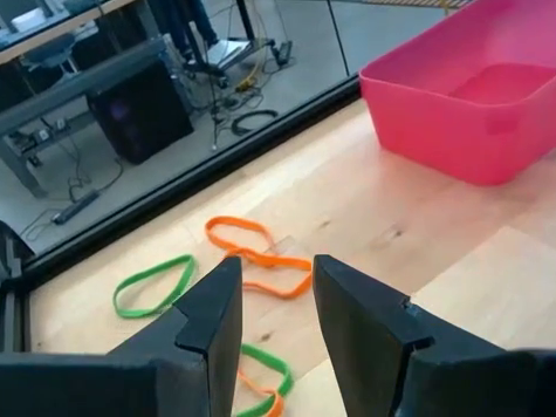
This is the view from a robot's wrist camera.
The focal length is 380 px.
Query: Shift the hand to face the red rectangular plastic basket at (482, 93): how much over and up or down? Answer in a sentence.
Result: Move the gripper 20.7 cm to the right and 3.9 cm up.
Query: how much further forward from the fingertips to the red rectangular plastic basket
Tell me briefly.
Result: 25.8 cm ahead.
